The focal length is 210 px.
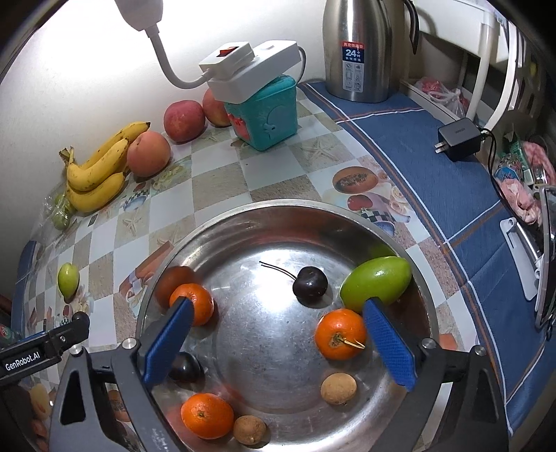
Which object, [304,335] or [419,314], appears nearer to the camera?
[419,314]

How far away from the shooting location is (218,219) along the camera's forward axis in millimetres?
181

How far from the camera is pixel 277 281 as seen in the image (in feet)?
0.592

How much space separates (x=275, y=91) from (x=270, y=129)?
2.01 inches

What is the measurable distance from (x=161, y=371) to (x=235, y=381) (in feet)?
0.344

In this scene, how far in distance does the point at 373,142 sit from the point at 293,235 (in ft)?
0.598

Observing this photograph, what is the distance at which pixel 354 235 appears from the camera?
0.532 feet

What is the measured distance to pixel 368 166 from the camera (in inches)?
8.83

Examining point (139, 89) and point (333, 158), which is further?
point (139, 89)

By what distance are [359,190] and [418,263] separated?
0.322 feet

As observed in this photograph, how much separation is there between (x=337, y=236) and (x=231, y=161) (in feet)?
0.571

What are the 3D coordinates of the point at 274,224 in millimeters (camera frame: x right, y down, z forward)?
(-2, -12, 185)

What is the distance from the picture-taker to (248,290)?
18.1 centimetres

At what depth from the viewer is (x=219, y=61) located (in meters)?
0.138

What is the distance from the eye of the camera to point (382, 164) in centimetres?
22.5

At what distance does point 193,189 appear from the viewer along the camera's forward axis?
0.816ft

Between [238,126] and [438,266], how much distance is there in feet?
0.926

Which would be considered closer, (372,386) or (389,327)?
(389,327)

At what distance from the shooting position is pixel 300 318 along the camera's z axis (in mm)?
163

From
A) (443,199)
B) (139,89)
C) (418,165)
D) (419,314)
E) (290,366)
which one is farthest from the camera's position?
(139,89)

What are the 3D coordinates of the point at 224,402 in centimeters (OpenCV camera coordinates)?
(-4.0, 12.4, 12.3)

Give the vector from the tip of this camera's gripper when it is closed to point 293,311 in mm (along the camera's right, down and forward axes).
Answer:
(12, 22, 38)

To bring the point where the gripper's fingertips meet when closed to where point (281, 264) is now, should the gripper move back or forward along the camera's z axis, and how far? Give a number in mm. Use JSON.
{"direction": "forward", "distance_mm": 57}

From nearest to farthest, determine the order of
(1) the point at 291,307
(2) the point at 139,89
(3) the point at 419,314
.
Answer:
(3) the point at 419,314, (1) the point at 291,307, (2) the point at 139,89

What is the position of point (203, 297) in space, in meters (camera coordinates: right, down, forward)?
(-0.058, 0.047, 0.159)

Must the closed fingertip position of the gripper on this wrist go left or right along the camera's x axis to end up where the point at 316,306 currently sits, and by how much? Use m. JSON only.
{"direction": "right", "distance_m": 0.031}

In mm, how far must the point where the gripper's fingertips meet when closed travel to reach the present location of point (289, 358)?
62
